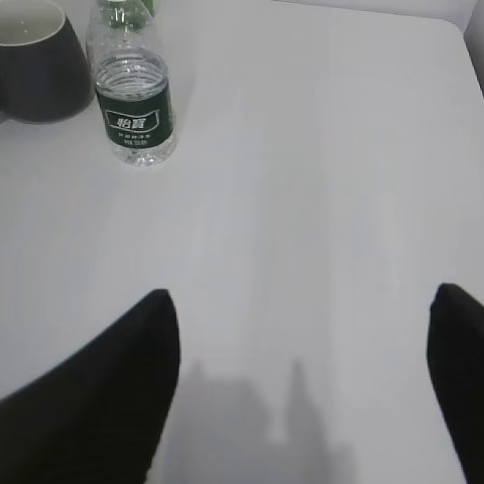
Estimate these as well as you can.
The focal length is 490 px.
Query: Measure how far the bottle @ <123, 44> is from the gripper's fingertips. Answer in meters.
Result: 0.32 metres
Query: What's the approach-axis offset to the black cup @ <38, 68> from the fingertips in meters?
Result: 0.34 metres
Query: which direction should the robot hand go, and how much, to face the black cup @ <38, 68> straight on
Answer in meters.
Result: 0.22 metres to the left, then 0.02 metres up
